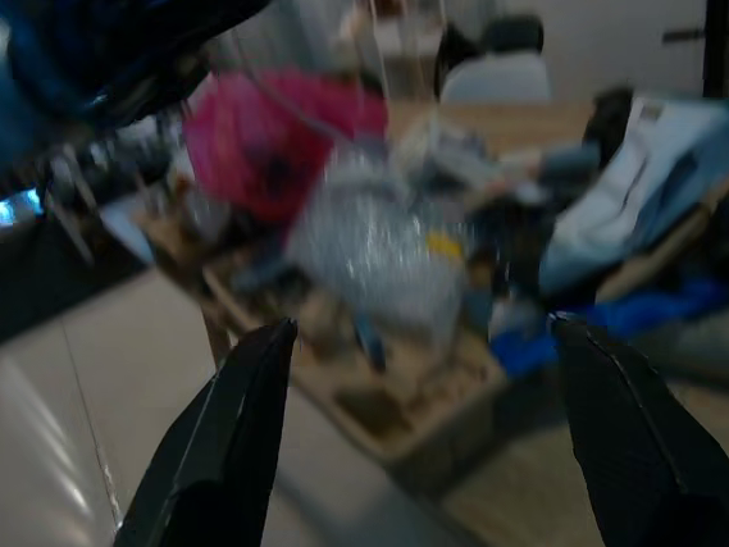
How far away from the viewer does the surface at (663,406) sit (cm)?

Close to 7.5 centimeters.

How far away from the viewer does the surface at (265,470) sit (cm)?

Close to 8.4 centimeters.

How far away from the viewer does the surface at (315,103) sit (cm)?

Close to 49.0 centimeters.

How far away from the viewer does the surface at (333,365) sit (cm)?

Close to 37.4 centimeters.

How far away from the viewer does the surface at (167,469) sit (cm)?

Close to 6.9 centimeters.

How far away from the viewer does the surface at (238,188) sit (cm)?

Close to 48.3 centimeters.

